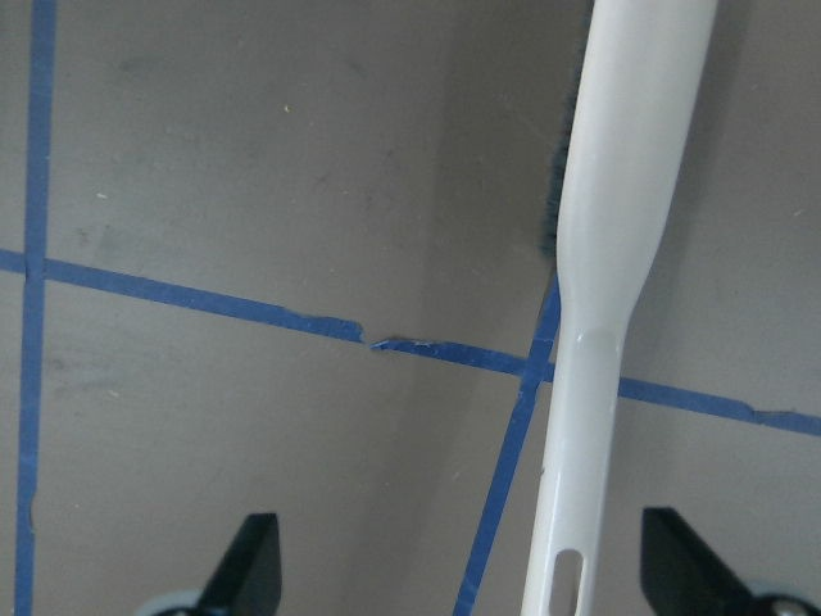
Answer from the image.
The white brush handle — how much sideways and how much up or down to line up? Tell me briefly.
6.4 cm to the right and 13.8 cm up.
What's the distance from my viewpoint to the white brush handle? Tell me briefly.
Close to 19.6 cm.
